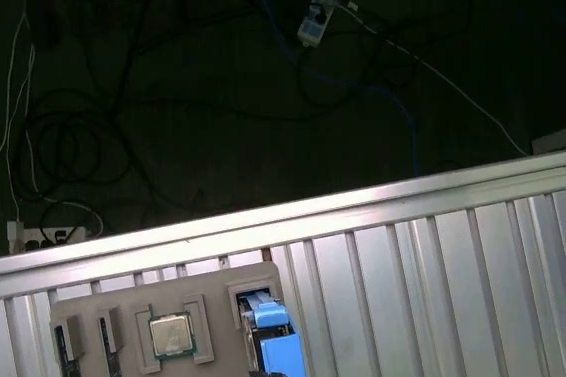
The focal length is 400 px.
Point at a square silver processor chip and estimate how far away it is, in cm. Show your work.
Pixel: (171, 332)
Endpoints: (168, 316), (175, 355)
Apparent span = √((175 - 168)² + (355 - 316)²) = 40 px
Real span ≈ 3.4 cm
Distance from the camera = focal length × real span / apparent span = 400 × 3.4 / 40 = 34.0 cm
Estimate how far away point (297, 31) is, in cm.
121.7
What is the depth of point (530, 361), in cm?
37.2
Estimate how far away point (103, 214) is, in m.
1.186
